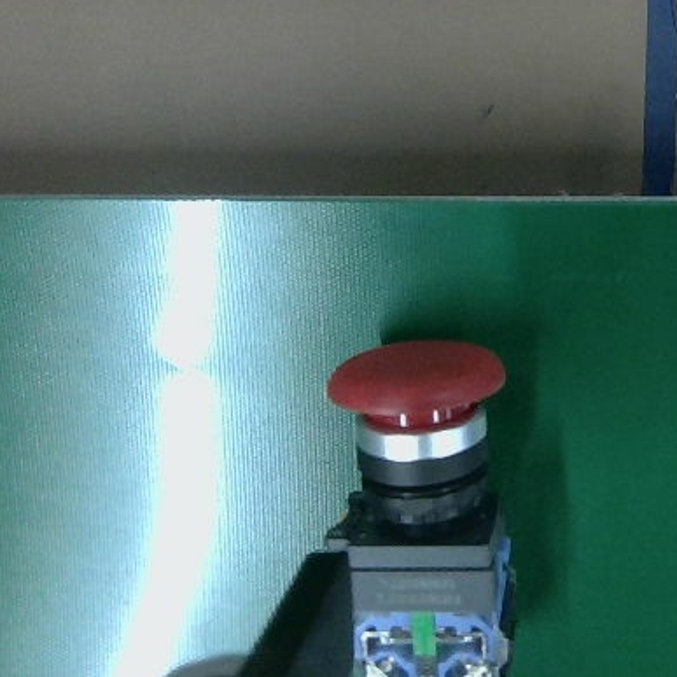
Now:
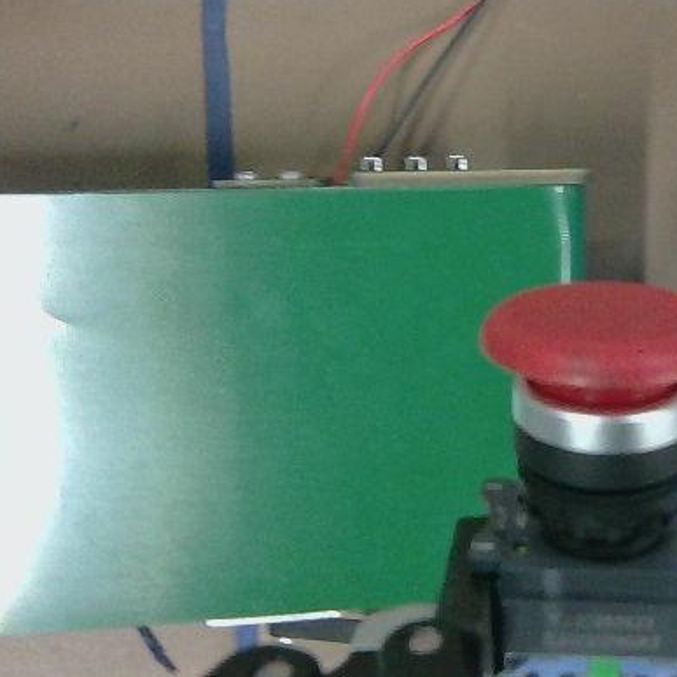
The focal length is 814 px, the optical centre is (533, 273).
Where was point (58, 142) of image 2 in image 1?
[465, 135]
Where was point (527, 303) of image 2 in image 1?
out of view
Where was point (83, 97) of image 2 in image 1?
[498, 79]
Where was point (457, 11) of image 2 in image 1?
out of view
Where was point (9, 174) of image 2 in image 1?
[404, 173]
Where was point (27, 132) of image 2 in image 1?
[428, 122]
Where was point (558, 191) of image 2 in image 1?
out of view
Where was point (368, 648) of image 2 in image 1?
on the gripper
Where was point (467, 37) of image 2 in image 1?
out of view
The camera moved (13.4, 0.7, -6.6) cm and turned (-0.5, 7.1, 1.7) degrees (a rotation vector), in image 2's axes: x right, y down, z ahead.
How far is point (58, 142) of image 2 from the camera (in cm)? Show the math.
Same point in image 1: (465, 135)
Lens distortion: small
With the camera's turn undone = (465, 135) rotated by (0.5, -7.1, -1.7) degrees = (357, 129)
Disparity in x = 357 - 58 = 299 px
Pixels from centre = 357 - 533 = -176 px
Depth = (focal length × move right - pixels from centre × move ahead) / disparity = (814 × 13.4 - (-176) × (-6.6)) / 299 = (10907.6 - 1161.6) / 299 = 9746 / 299 = 32.6 cm
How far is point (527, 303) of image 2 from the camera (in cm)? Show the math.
Same point in image 1: out of view, so can't triangulate
Depth by eye ≈ 14.6 cm
